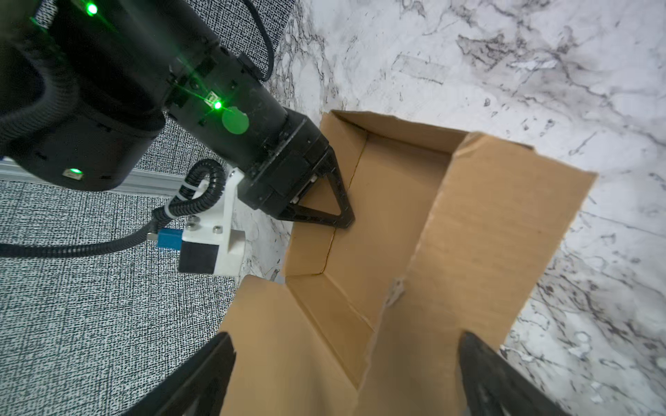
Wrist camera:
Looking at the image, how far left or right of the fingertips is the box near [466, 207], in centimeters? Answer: 3.8 right
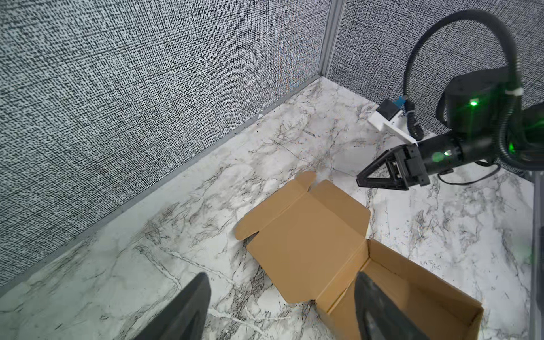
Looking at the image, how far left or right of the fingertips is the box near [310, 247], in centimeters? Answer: 5.4 right
